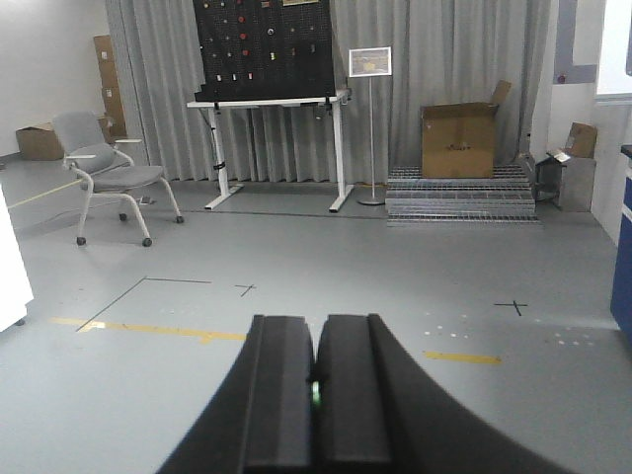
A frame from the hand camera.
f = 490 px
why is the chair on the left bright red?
It isn't red; the chair on the left is grey.
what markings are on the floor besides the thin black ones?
yellow tape-like lines
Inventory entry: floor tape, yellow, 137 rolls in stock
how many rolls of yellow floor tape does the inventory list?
137 rolls
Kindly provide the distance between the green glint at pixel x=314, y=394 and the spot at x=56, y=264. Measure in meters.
3.32 m
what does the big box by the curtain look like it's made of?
cardboard
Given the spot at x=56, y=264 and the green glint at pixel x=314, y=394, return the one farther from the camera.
the spot at x=56, y=264
